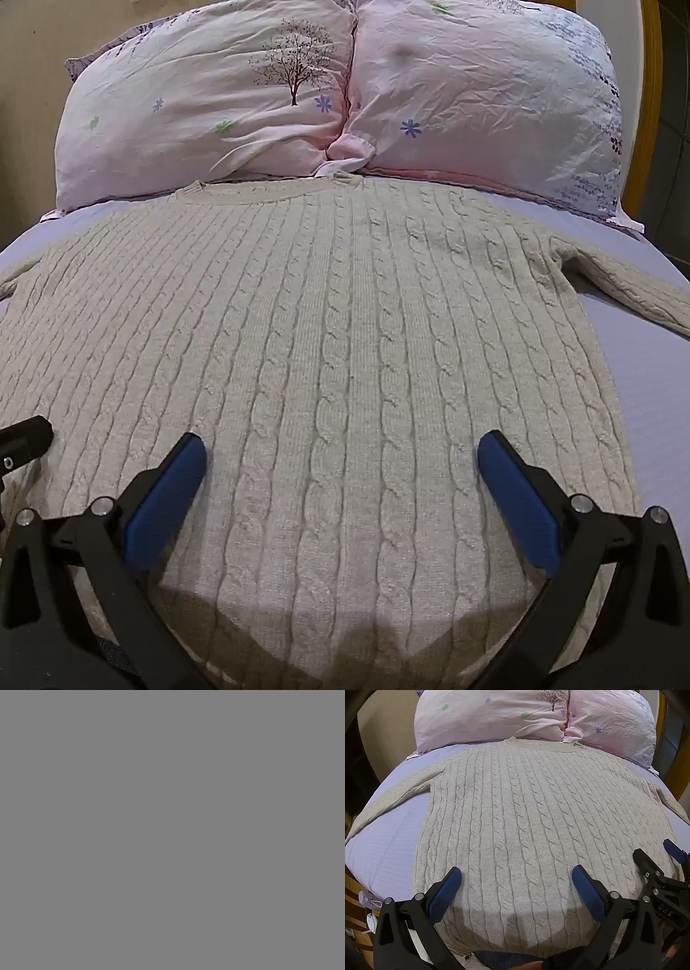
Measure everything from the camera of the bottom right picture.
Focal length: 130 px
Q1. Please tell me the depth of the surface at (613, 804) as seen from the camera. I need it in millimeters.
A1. Approximately 158 mm.

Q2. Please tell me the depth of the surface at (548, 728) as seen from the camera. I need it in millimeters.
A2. Approximately 293 mm.

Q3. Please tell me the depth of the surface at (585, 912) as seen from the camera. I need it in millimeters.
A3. Approximately 86 mm.

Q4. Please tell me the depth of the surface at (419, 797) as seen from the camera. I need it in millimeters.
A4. Approximately 177 mm.

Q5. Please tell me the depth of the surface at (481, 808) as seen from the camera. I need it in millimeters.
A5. Approximately 153 mm.

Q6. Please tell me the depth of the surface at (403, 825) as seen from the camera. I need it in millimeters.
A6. Approximately 143 mm.

